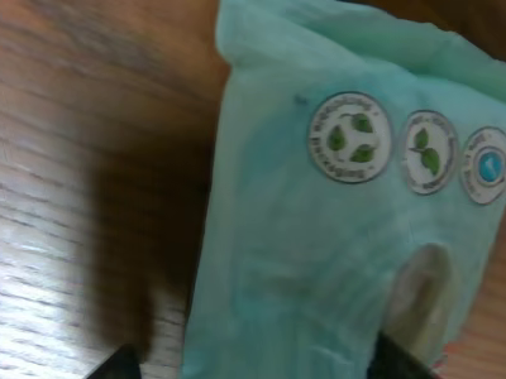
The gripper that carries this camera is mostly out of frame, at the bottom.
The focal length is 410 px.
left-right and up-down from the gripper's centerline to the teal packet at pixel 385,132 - 2.9 centimetres right; 5.4 centimetres up
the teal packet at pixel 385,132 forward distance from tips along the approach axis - 1.3 centimetres
